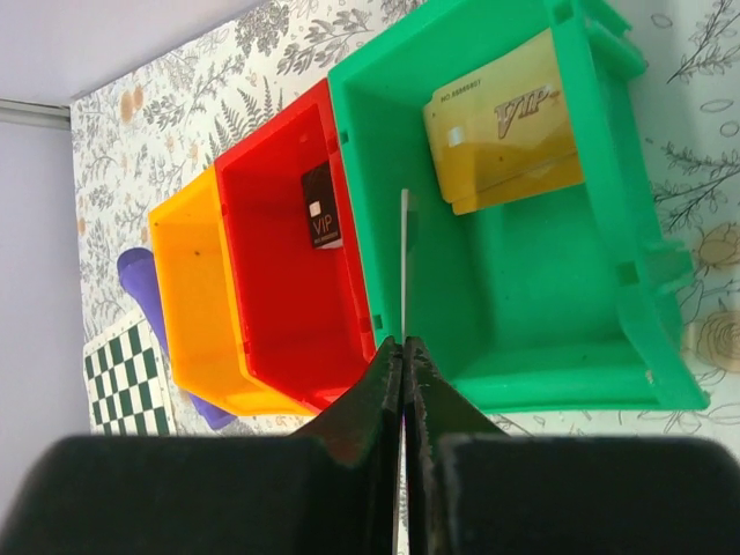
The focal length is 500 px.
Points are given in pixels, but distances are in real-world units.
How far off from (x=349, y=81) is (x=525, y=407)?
17.0cm

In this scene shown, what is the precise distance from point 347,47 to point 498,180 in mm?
175

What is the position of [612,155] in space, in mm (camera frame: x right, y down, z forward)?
(78, -39, 155)

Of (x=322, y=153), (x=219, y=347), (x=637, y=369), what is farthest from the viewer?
(x=219, y=347)

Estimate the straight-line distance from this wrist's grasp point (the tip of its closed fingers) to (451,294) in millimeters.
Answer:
116

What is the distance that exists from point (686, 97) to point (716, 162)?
0.03 metres

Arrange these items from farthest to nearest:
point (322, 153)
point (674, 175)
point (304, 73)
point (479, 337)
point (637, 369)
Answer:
point (304, 73)
point (322, 153)
point (479, 337)
point (674, 175)
point (637, 369)

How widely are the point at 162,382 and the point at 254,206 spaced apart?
14.92 inches

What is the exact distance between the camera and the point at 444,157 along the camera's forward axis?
10.21 inches

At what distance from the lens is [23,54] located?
0.60 m

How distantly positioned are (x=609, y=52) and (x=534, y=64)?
4.8 centimetres

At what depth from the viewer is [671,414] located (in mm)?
213

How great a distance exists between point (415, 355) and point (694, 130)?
0.17 meters

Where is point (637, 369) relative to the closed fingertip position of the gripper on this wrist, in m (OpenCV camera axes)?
(0.092, 0.015, 0.035)

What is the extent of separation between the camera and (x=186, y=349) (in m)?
0.41

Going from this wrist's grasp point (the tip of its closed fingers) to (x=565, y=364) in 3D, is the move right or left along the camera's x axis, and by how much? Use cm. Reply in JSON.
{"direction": "right", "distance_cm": 7.5}

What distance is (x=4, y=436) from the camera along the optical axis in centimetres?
86.7

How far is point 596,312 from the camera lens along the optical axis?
0.757ft

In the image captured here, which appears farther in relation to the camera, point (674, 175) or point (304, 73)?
point (304, 73)

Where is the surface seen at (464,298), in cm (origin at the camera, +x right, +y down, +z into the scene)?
(5.1, 1.2, 26.7)

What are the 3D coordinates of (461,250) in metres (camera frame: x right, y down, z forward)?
(0.051, -0.015, 0.273)

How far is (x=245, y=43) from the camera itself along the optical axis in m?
0.44

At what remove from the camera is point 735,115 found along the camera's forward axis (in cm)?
18.9

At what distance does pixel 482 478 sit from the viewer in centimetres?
3.1

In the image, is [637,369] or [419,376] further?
[637,369]

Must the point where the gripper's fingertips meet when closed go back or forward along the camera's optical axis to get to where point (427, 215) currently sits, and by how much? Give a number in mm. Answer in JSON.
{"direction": "forward", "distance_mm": 110}

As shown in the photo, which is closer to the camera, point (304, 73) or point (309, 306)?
point (309, 306)
